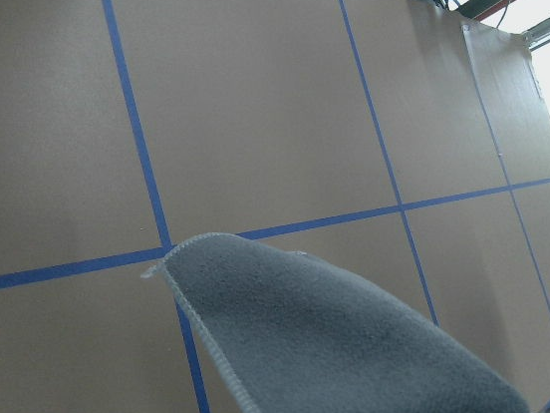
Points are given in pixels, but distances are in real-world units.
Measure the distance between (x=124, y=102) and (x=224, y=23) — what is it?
190 millimetres

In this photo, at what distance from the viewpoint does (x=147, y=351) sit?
39.9cm

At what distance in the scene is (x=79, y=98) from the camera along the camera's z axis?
425 millimetres

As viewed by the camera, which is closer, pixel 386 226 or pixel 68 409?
pixel 68 409

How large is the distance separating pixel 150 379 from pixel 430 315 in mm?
436

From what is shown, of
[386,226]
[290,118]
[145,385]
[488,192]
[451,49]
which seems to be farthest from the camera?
[451,49]

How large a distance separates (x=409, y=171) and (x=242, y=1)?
0.36 metres

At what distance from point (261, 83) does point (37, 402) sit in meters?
0.42

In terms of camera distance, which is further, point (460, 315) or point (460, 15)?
point (460, 15)

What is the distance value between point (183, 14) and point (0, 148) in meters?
0.26

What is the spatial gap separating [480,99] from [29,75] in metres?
0.89

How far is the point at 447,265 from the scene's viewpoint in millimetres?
737

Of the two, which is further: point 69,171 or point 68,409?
point 69,171

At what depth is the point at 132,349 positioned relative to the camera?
391mm

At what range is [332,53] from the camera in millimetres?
696

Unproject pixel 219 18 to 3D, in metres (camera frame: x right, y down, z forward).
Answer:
(-0.067, -0.228, 0.568)

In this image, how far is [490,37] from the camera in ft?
3.71

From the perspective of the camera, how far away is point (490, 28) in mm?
1148

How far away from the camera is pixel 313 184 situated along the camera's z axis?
0.59 metres

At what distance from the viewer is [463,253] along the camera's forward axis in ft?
2.55

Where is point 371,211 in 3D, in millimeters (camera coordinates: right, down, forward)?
(135, 8, 652)

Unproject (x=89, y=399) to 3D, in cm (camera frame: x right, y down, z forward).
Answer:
(-14.6, 15.2, 35.9)

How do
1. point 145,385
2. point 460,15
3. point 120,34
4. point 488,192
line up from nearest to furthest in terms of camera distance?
point 145,385
point 120,34
point 488,192
point 460,15
